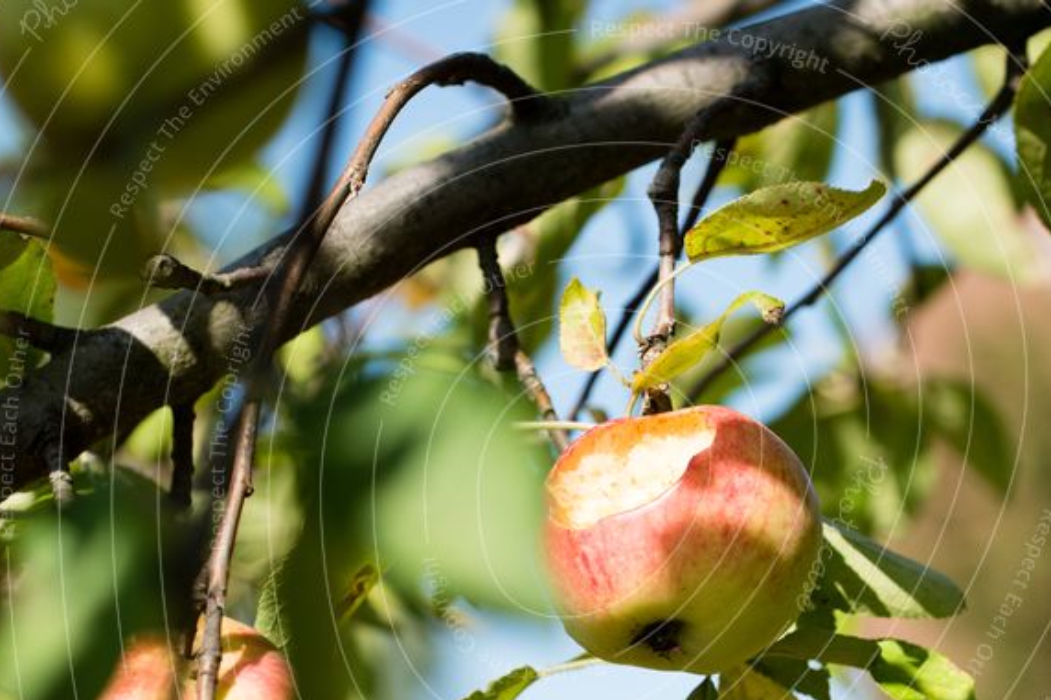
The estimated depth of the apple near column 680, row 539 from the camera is 21 inches.
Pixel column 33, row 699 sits 20 inches from the camera.
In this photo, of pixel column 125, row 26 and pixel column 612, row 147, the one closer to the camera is pixel column 125, row 26.
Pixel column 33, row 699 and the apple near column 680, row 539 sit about 6 inches from each other.
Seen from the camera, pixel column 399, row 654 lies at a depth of 28 inches.
